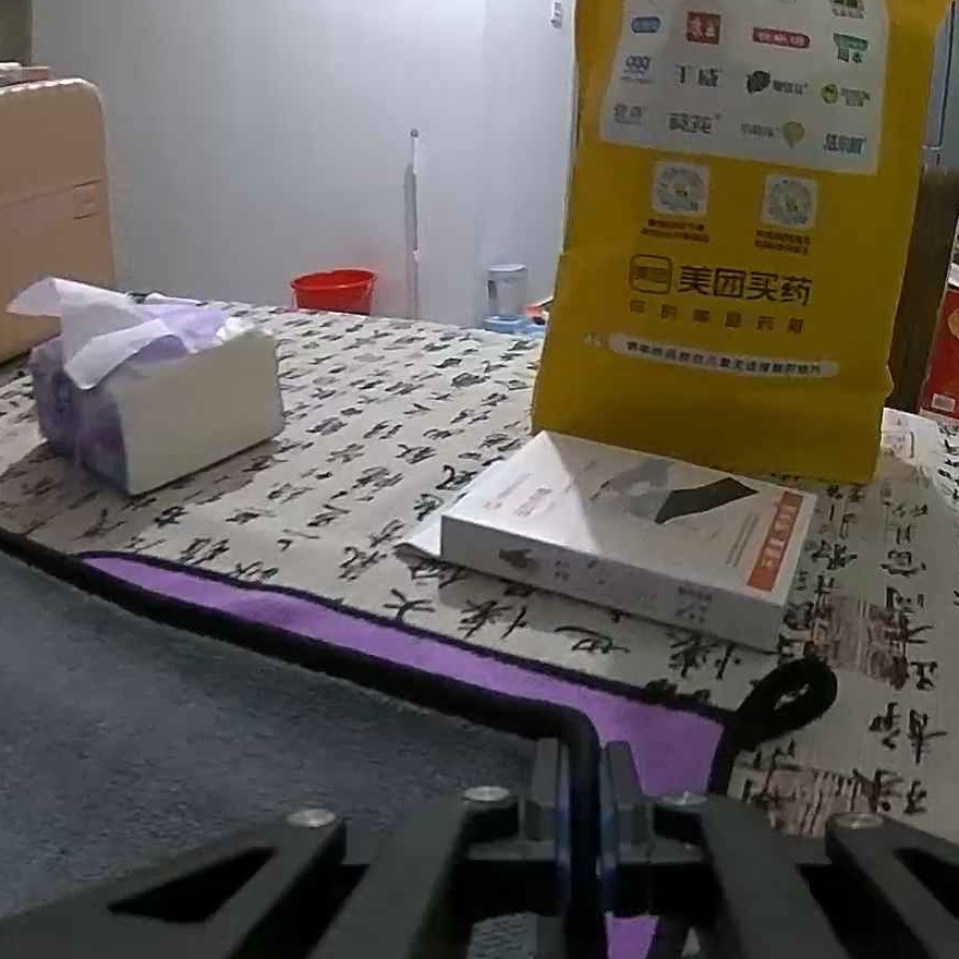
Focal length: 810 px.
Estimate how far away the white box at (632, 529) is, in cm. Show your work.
Actual size ≈ 13.0 cm
Edges: (469, 486), (794, 573)
Size in the image = sqrt((794 - 469)^2 + (573 - 486)^2) = 336 px
Depth = focal length * actual size / size in the image = 810 * 13.0 / 336 = 31.3 cm
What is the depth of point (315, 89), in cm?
252.4
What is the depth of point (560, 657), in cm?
26.8
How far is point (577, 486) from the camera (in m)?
0.32
